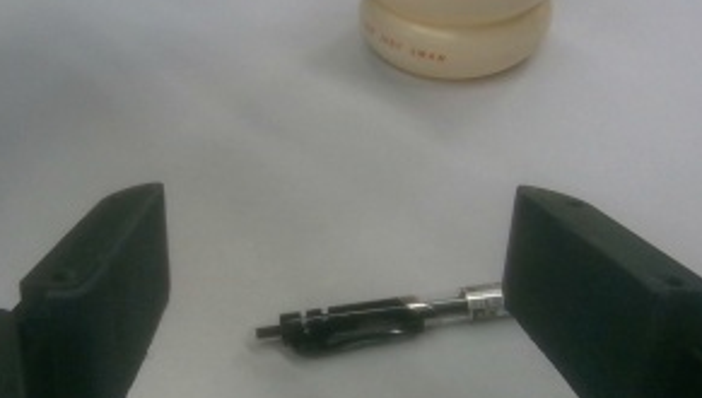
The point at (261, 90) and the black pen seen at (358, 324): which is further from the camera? the point at (261, 90)
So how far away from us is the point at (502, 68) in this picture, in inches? 11.0 inches
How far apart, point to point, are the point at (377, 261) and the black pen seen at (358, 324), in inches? 1.4 inches
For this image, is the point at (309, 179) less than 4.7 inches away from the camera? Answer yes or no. no
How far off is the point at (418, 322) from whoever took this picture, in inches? 7.4 inches
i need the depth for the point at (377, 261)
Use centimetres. 21.4 centimetres
